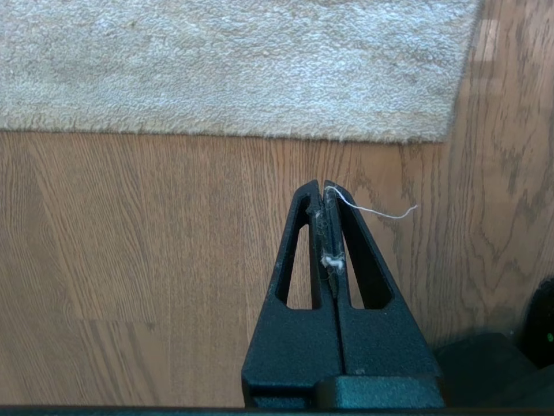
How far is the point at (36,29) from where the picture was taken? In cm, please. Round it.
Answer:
Its depth is about 39 centimetres.
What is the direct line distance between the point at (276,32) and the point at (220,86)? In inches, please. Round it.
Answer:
That's roughly 3 inches.
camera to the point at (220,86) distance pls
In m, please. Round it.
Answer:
Roughly 0.40 metres.
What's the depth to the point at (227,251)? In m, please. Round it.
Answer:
Roughly 0.50 metres.
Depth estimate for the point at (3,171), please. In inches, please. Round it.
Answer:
That's 19 inches.
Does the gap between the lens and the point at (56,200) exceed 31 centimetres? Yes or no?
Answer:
yes
